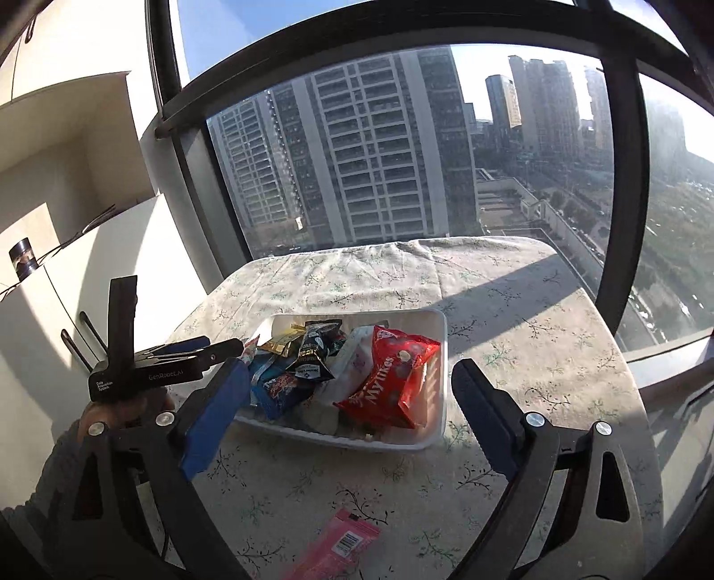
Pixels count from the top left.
Question: how far away is point (287,420) from the camera in this shot
In millimetres, please.
Answer: 264 mm

Question: What distance is there between point (197,433) and point (381,479)? In millimetres, please.
Answer: 202 mm

Question: How far away from the viewer does point (197,433) sit? In millimetres, please.
Answer: 67 mm

Question: I'd like to know which is nearer the camera: point (381,479) or point (552,192).
Answer: Point (381,479)

